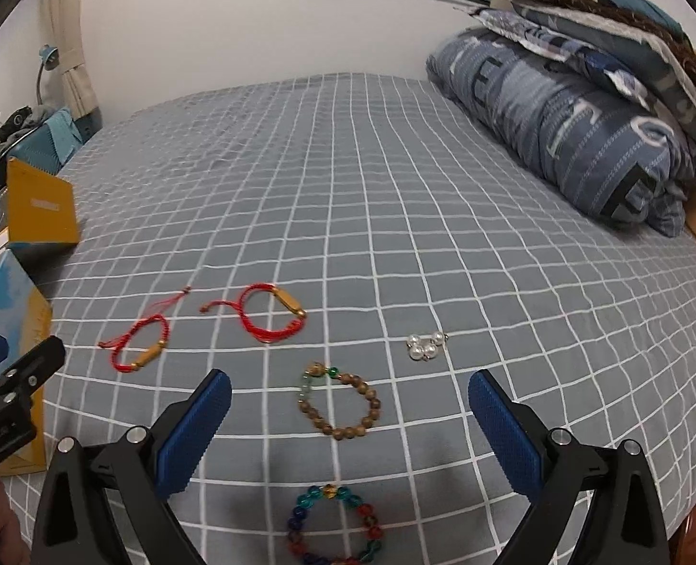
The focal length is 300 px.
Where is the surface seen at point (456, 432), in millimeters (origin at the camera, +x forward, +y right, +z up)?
(187, 80, -110)

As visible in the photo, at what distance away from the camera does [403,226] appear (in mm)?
359

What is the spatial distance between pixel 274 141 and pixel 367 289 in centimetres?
49.1

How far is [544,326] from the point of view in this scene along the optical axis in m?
0.24

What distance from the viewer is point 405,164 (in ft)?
1.66

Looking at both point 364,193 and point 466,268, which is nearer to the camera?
point 466,268

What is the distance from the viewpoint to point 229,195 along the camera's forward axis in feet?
1.41

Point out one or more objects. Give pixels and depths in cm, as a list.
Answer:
- bed (393,195): 41.7 cm

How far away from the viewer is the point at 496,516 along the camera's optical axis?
137 mm

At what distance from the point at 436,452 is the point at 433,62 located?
1.13 metres

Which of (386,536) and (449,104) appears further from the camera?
(449,104)

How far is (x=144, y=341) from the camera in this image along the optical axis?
232mm

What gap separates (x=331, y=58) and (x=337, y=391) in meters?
1.11

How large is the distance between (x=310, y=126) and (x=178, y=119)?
49.7 cm

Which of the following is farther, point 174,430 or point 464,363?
point 464,363

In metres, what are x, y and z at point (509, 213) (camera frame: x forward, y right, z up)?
(0.387, 0.240, 0.105)

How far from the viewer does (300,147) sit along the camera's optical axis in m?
0.57

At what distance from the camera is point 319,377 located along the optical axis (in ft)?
0.72
